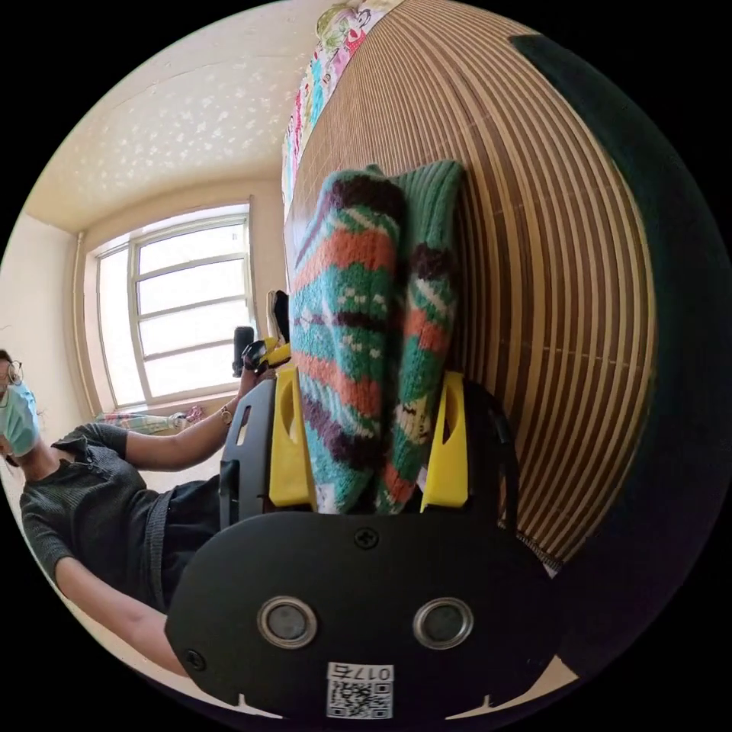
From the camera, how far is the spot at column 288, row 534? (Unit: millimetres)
It's roughly 44 millimetres from the lens.
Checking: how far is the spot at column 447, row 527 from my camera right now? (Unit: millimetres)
Somewhere near 45 millimetres.
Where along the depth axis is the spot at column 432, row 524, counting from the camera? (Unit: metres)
About 0.046 metres.
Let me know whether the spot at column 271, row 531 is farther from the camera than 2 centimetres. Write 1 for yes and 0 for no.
1
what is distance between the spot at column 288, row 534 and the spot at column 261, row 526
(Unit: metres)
Estimated: 0.008 metres.
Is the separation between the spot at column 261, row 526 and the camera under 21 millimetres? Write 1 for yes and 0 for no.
0
